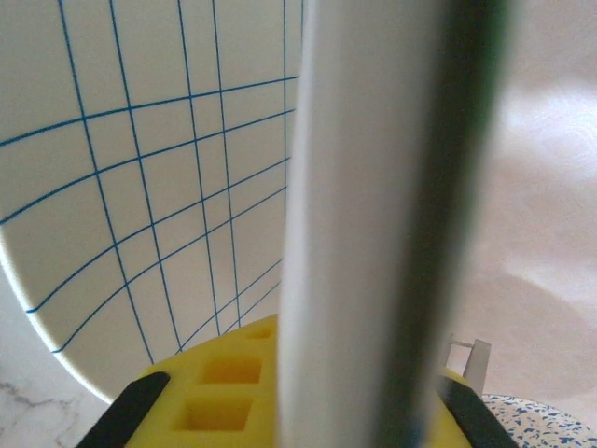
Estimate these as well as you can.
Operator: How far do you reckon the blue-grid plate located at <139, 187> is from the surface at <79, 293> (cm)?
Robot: roughly 2.9 centimeters
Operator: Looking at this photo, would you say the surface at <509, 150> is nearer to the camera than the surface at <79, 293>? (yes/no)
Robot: no
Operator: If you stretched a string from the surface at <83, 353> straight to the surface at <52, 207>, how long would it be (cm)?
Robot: roughly 3.5 centimeters
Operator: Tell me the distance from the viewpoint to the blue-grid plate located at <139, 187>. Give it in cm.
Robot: roughly 9.4 centimeters
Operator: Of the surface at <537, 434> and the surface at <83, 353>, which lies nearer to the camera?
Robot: the surface at <83, 353>
